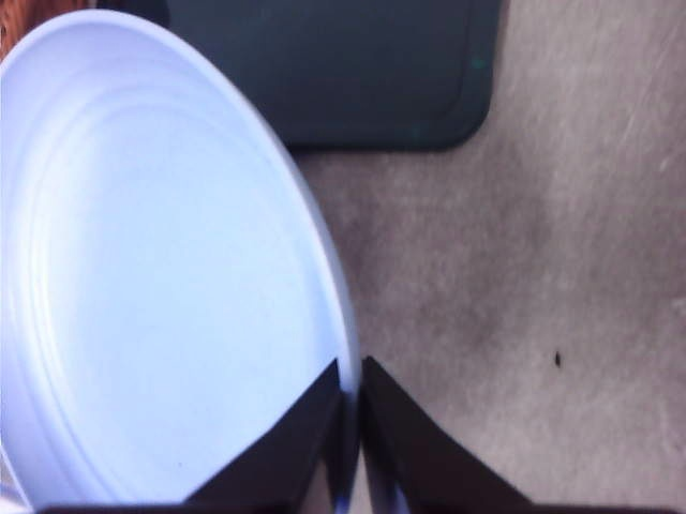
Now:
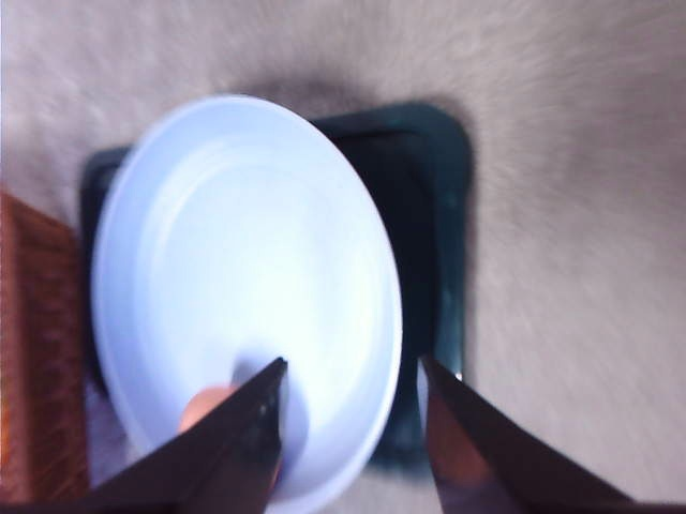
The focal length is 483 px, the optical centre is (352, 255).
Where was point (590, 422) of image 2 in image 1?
[604, 69]
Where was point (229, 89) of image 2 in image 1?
out of view
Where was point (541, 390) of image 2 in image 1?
[564, 51]
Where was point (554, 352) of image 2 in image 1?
[579, 18]
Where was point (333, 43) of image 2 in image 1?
out of view
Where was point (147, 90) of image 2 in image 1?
out of view
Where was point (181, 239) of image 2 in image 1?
out of view
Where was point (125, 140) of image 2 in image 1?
out of view
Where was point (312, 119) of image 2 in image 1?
out of view
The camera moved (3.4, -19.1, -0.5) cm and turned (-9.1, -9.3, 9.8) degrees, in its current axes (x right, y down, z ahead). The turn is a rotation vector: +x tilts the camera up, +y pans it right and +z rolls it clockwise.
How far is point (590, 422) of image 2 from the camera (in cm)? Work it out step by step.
Same point in image 1: (604, 69)
Lens distortion: small
With the camera's turn undone = (604, 69) rotated by (9.1, 9.3, -9.8) degrees = (692, -110)
Parallax in y = -110 - 422 = -532 px
Pixels from centre = -110 - 255 = -365 px
Depth = (focal length · move down - pixels from centre · move ahead) / parallax = (483 · (-19.1) - (-365) · (-0.5)) / (-532) = (-9225.3 - 182.5) / (-532) = -9407.8 / (-532) = 17.7 cm
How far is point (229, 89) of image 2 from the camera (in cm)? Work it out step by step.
Same point in image 1: out of view, so can't triangulate
Depth ≈ 25.9 cm
